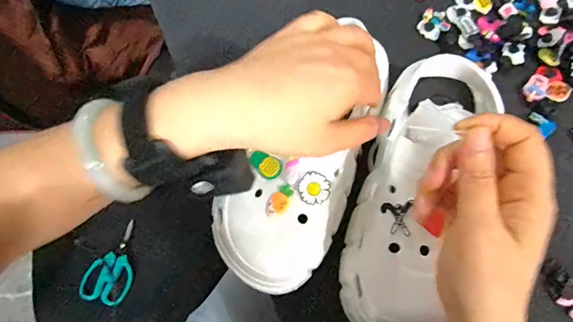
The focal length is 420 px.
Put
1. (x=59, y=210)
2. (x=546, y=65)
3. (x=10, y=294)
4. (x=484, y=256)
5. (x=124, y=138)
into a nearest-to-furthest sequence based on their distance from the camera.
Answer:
1. (x=484, y=256)
2. (x=124, y=138)
3. (x=59, y=210)
4. (x=546, y=65)
5. (x=10, y=294)

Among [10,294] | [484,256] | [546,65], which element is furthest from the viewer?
[10,294]

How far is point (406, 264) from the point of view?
0.307m

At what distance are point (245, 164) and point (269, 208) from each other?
5.1 centimetres

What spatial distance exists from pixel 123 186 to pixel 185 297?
52.6 cm

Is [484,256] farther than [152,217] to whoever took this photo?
No

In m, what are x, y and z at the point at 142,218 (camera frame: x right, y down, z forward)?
(-0.264, 0.106, 0.767)

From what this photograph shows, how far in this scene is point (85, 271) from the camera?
73.3cm

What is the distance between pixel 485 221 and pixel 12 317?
1306mm

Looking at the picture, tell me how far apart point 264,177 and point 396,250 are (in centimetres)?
12.0

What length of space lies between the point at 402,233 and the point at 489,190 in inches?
3.73

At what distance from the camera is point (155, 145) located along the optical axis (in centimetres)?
24.6

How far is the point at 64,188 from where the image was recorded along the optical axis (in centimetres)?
26.3

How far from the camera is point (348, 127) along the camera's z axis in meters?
0.274

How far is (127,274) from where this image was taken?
2.427ft

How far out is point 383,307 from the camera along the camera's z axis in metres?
0.308

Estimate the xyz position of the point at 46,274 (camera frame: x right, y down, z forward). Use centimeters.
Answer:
(-41.7, 19.7, 72.4)

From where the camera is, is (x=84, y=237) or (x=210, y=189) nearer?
(x=210, y=189)

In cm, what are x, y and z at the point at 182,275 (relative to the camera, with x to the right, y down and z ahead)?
(-18.9, 20.7, 75.1)

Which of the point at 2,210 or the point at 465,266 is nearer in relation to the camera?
the point at 465,266

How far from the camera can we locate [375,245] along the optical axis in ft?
1.047

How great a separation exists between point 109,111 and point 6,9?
0.736 metres

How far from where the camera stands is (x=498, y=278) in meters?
0.216
